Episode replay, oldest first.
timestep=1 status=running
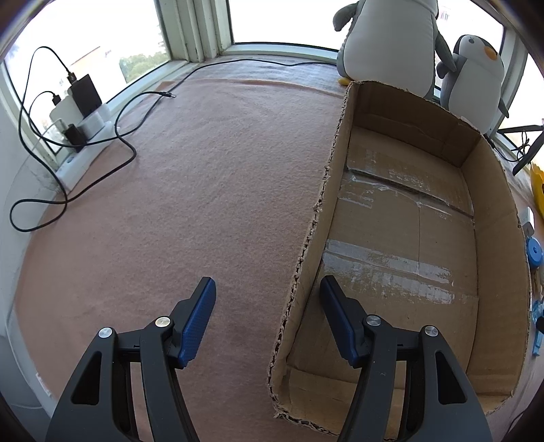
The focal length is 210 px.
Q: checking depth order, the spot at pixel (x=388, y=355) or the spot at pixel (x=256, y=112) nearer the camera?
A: The spot at pixel (x=388, y=355)
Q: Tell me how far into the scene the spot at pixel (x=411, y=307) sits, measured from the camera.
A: Around 112 millimetres
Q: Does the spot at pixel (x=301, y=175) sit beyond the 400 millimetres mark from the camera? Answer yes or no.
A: No
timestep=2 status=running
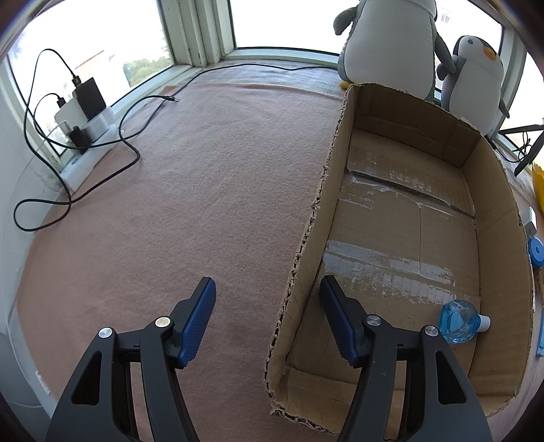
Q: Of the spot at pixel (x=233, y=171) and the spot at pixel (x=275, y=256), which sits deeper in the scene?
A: The spot at pixel (x=233, y=171)
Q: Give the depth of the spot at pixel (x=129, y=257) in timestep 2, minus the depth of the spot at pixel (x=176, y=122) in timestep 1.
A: -85 millimetres
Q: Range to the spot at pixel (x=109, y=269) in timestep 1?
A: Around 142 millimetres
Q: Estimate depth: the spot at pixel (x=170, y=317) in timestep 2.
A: Around 79 millimetres
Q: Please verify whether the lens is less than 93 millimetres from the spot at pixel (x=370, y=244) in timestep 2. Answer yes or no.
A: No
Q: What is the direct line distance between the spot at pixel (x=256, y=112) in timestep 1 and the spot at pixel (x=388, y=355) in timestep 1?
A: Around 260 millimetres
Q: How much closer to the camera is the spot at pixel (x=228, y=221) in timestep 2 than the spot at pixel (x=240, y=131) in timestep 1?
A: 50 millimetres
